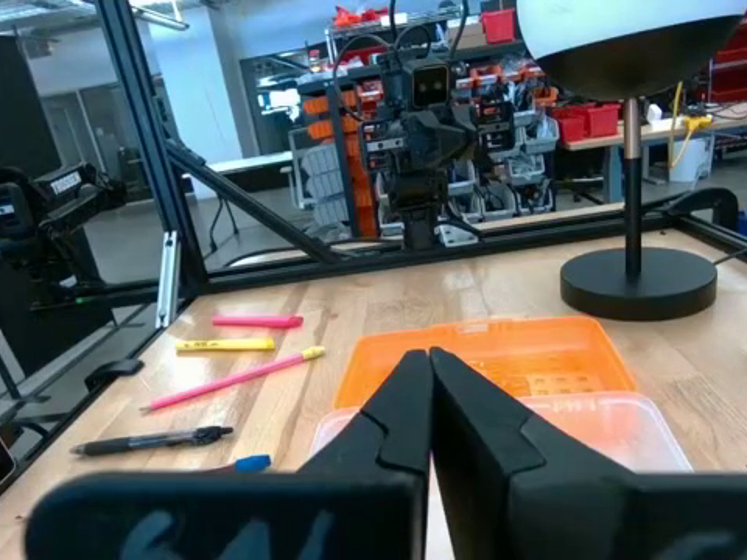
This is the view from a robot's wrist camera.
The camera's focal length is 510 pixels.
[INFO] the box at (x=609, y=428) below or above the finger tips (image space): below
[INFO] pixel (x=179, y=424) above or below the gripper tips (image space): below
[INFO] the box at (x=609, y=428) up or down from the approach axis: down
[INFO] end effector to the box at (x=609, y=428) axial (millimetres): 169
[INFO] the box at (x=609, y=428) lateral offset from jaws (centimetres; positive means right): 13.5
